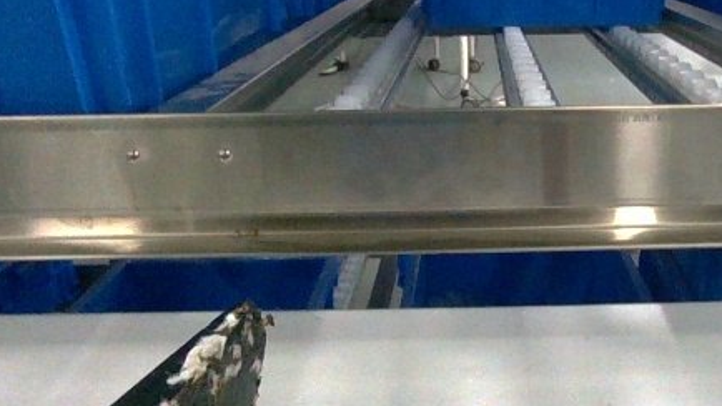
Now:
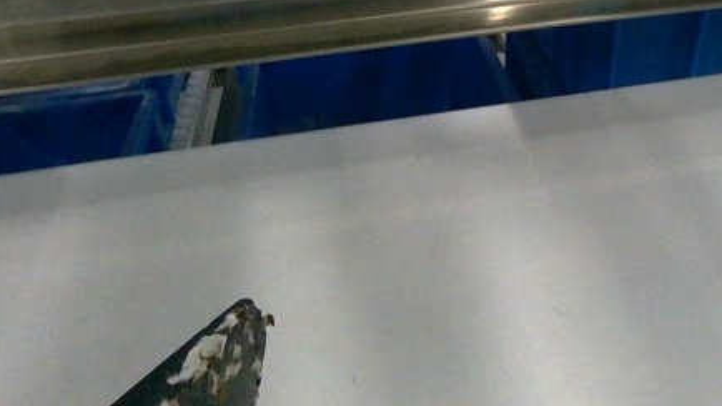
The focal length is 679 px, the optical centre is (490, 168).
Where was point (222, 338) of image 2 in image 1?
on the gripper
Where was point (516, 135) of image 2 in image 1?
[665, 329]
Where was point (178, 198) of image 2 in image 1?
[402, 346]
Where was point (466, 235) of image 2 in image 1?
[624, 405]
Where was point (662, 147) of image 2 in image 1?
out of view
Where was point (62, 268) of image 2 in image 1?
[319, 387]
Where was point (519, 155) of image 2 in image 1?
[669, 346]
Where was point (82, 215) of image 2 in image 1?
[332, 349]
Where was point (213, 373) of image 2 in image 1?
on the gripper
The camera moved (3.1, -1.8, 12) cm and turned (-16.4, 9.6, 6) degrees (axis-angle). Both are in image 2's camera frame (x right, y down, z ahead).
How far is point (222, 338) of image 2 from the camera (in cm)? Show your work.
Same point in image 1: it moves with the camera, so can't triangulate
Depth by eye ≈ 8.5 cm
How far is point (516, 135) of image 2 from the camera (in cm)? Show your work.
Same point in image 1: (665, 329)
Lens distortion: small
Corrected for the turn = (665, 329) rotated by (16.4, -9.6, -6) degrees = (550, 118)
Shift in x = 550 − 516 = 34 px
Pixels from centre = 550 − 490 = 60 px
Depth = (focal length × move right − pixels from centre × move ahead) ÷ shift = (679 × 3.1 − 60 × 12) ÷ 34 = (2104.9 − 720) ÷ 34 = 1384.9 ÷ 34 = 40.7 cm
